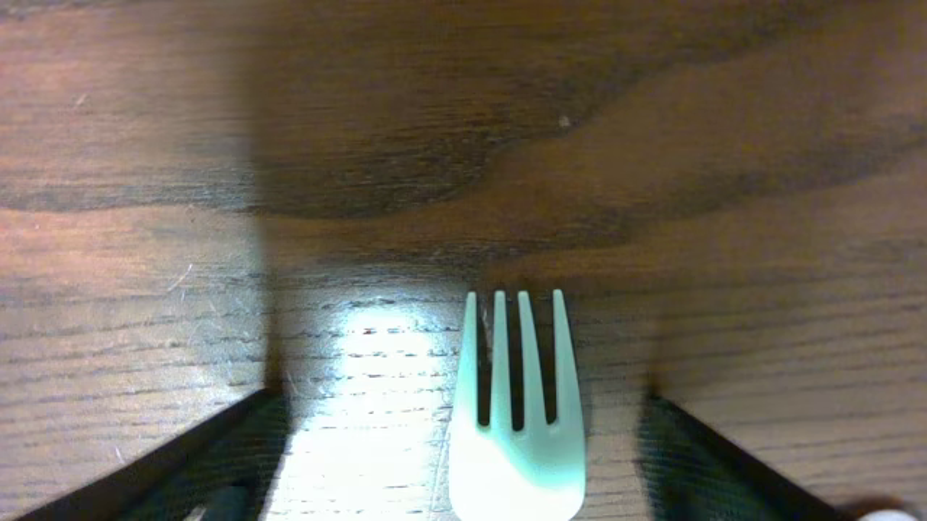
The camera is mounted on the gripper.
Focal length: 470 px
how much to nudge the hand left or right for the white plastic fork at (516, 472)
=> right 0.4 inches
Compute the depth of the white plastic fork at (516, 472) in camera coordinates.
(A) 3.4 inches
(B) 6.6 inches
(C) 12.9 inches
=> (A) 3.4 inches
